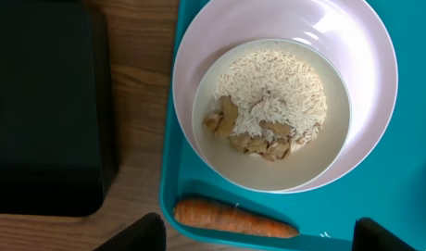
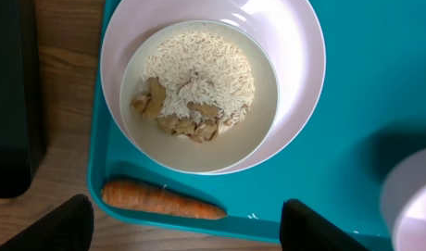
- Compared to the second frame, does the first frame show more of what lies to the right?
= no
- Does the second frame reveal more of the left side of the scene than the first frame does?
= no
